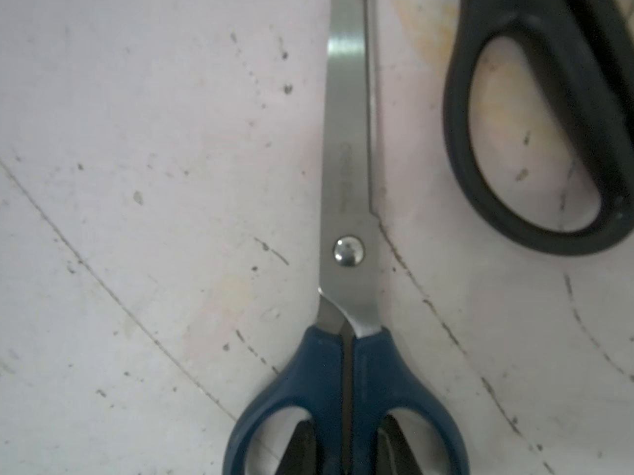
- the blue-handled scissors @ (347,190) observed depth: 3.3 inches.
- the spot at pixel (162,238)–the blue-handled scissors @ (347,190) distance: 2.0 inches.
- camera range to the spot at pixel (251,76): 3.3 inches.
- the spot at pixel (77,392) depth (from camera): 4.0 inches.
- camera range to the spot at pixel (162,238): 3.6 inches.
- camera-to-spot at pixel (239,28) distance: 3.2 inches.
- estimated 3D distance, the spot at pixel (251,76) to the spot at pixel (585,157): 3.2 inches.
